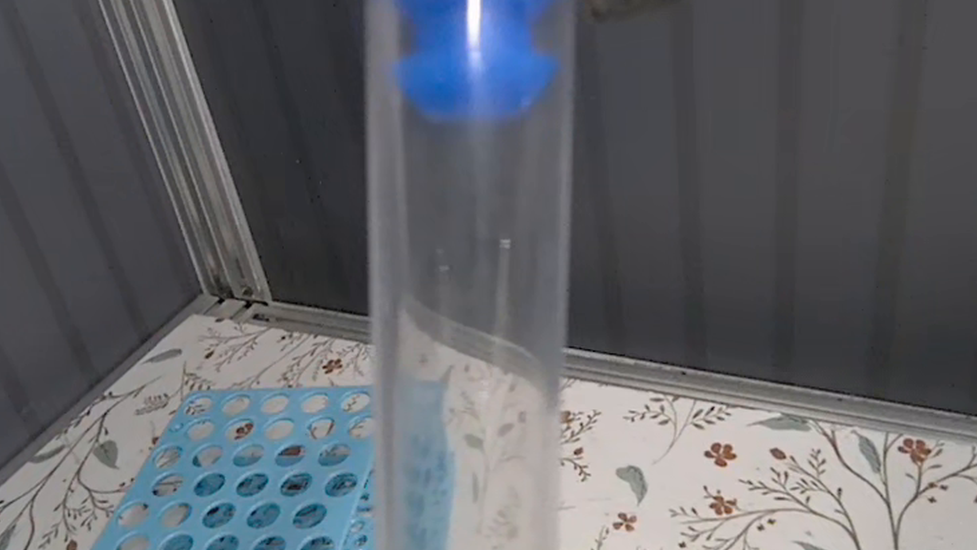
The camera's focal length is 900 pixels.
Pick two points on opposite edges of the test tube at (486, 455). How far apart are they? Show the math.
True span ≈ 1.3 cm
Opposite edges: (380, 455), (557, 455)
Apparent span = 557 - 380 = 177 px
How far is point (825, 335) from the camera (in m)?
0.561
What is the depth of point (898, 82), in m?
0.460
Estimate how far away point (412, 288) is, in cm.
6.5
